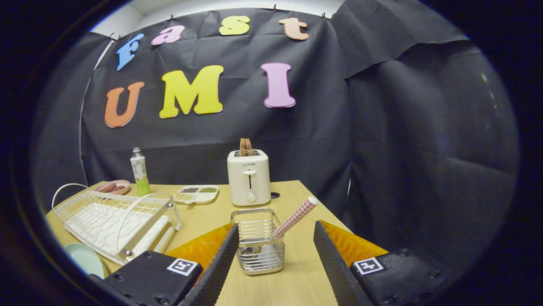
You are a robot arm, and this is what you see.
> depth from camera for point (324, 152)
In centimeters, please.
85.6 centimeters
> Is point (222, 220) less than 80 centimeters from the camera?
Yes
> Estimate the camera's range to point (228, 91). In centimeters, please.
75.4 centimeters
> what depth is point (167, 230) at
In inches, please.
11.1 inches
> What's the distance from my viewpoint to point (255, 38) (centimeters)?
75.1 centimeters
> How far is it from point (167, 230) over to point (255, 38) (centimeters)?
111.0 centimeters
